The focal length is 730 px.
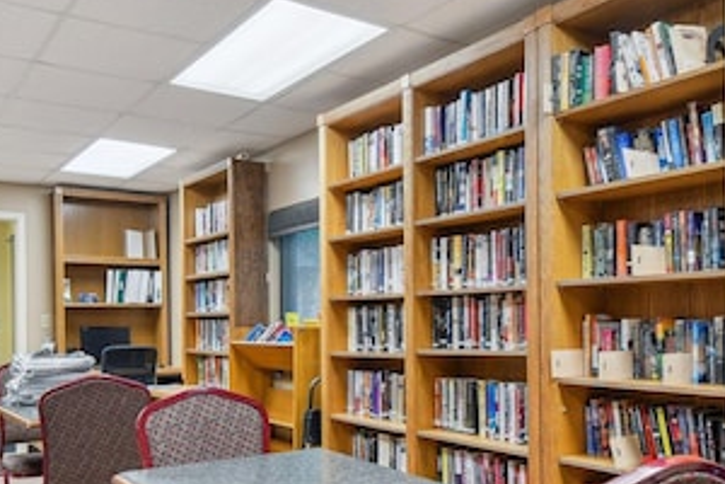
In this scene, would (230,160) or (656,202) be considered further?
(230,160)

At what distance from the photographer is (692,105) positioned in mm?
2620

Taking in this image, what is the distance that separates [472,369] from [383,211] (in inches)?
36.6

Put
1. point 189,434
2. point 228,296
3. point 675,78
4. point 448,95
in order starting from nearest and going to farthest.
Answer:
point 189,434, point 675,78, point 448,95, point 228,296

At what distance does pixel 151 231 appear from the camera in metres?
6.80

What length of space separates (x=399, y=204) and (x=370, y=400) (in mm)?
1029

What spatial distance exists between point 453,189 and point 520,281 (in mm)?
641

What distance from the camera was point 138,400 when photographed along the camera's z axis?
8.72 ft

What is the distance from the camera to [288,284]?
5206mm

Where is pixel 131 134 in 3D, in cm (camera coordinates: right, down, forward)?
(-154, -69, 487)

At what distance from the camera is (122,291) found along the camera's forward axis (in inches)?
253

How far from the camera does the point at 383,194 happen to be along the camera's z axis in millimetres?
3835

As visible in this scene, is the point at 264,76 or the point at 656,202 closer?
the point at 656,202

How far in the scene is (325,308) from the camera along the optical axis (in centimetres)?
395

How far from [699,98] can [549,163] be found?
537 mm

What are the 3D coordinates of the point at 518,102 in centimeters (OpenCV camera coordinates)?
(63, -55, 308)

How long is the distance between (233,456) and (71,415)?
81cm

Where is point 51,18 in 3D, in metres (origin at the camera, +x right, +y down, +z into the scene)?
(-1.31, -0.92, 3.14)

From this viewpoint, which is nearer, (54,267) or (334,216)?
(334,216)

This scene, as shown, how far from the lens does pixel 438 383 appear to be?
3414 millimetres

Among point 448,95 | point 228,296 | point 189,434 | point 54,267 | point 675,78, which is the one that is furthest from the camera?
point 54,267

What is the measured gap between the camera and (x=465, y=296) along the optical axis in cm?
334

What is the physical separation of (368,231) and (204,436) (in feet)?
6.23
